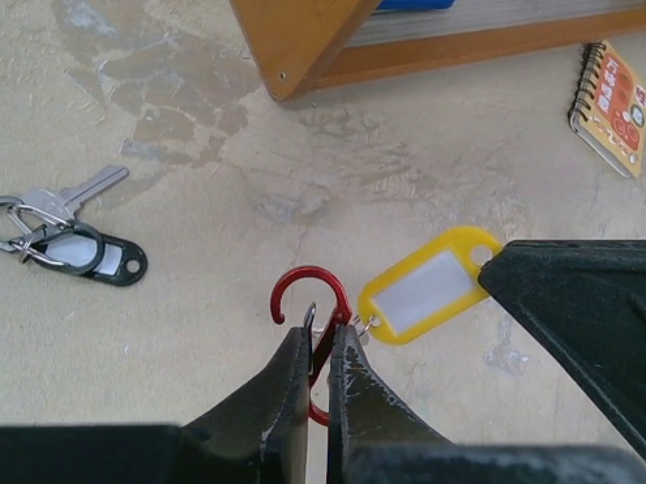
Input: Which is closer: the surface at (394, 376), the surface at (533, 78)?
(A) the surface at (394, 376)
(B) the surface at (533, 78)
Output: (A)
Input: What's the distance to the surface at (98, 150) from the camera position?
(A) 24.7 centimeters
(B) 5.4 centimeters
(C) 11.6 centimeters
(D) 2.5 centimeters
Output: (A)
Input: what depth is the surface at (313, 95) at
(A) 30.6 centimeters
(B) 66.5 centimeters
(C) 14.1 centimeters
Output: (A)
